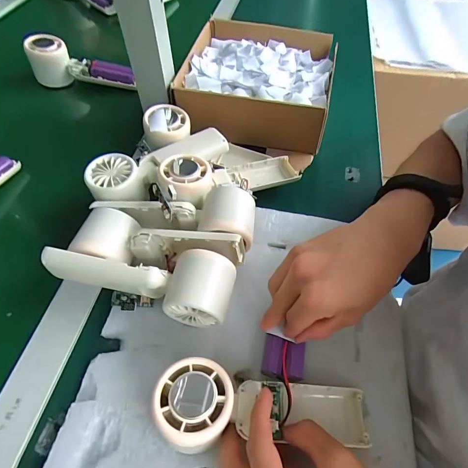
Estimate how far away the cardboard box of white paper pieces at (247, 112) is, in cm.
49.5
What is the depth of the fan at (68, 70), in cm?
51.2
